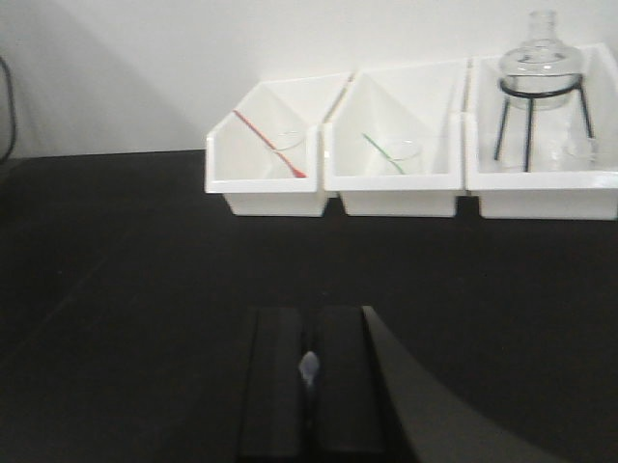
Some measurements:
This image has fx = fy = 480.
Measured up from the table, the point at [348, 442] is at 0.24 metres.
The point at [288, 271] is 0.00 metres above the table.
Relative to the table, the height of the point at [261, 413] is 0.25 metres.
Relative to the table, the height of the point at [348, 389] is 0.24 metres.
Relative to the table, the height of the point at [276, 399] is 0.25 metres.
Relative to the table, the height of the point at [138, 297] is 0.00 metres.
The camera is 0.32 metres above the table.
